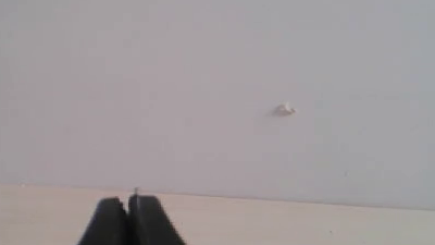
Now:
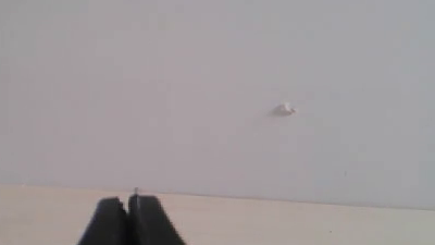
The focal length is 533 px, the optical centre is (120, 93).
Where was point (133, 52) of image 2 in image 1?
[133, 53]
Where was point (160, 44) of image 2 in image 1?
[160, 44]
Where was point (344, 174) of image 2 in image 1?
[343, 174]
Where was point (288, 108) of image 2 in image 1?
[288, 108]
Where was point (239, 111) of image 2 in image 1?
[239, 111]
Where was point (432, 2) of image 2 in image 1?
[431, 3]
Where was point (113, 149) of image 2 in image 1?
[113, 149]
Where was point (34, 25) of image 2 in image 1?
[34, 25]
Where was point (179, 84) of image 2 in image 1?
[179, 84]
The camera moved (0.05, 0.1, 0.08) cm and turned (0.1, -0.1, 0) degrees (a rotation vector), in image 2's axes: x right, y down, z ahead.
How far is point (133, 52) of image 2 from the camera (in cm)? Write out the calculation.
Same point in image 1: (133, 53)
Lens distortion: small
Without the rotation = (133, 53) rotated by (-0.1, 0.1, 0) degrees = (134, 54)
Disparity in y = 54 - 52 = 2 px, too small to triangulate
Depth ≈ 65.9 cm
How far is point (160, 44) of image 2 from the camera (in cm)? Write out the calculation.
Same point in image 1: (160, 44)
Lens distortion: small
Without the rotation = (160, 44) rotated by (-0.1, 0.1, 0) degrees = (161, 45)
Disparity in x = 161 - 160 = 1 px, too small to triangulate
Depth ≈ 65.1 cm
